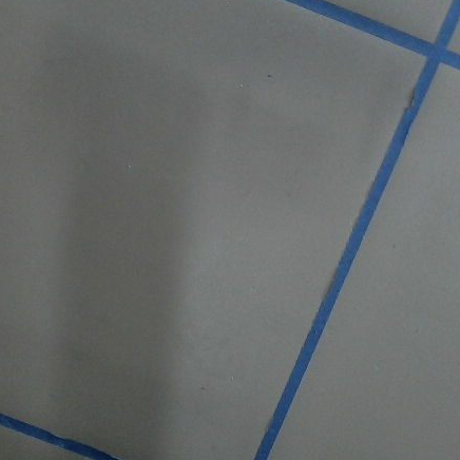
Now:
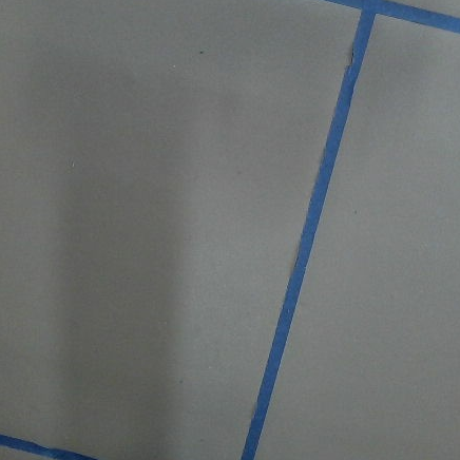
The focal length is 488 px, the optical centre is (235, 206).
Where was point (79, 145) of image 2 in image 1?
[139, 146]
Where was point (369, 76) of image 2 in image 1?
[426, 120]
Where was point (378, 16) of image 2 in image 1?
[442, 65]
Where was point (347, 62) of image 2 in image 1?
[407, 104]
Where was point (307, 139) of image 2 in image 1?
[358, 171]
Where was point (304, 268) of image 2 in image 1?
[337, 293]
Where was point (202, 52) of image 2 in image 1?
[270, 75]
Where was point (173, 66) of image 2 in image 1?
[241, 85]
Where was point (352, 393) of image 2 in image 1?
[366, 419]
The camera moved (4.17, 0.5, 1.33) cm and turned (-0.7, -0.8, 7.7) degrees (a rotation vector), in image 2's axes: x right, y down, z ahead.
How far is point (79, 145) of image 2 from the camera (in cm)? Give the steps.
Match in image 1: (139, 146)
Lens distortion: small
With the camera's turn undone = (139, 146) rotated by (0.7, 0.8, -7.7) degrees = (138, 153)
Parallax in x = 138 − 79 = 59 px
Pixels from centre = 138 − 235 = -97 px
Depth = (focal length × move right − pixels from centre × move ahead) ÷ parallax = (488 × 4.17 − (-97) × 1.33) ÷ 59 = (2034.96 − (-129.01)) ÷ 59 = 2163.97 ÷ 59 = 36.7 cm
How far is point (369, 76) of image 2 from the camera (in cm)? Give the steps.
Match in image 1: (426, 120)
Lens distortion: small
With the camera's turn undone = (426, 120) rotated by (0.7, 0.8, -7.7) degrees = (421, 88)
Parallax in x = 421 − 369 = 52 px
Pixels from centre = 421 − 235 = 186 px
Depth = (focal length × move right − pixels from centre × move ahead) ÷ parallax = (488 × 4.17 − 186 × 1.33) ÷ 52 = (2034.96 − 247.38) ÷ 52 = 1787.58 ÷ 52 = 34.4 cm
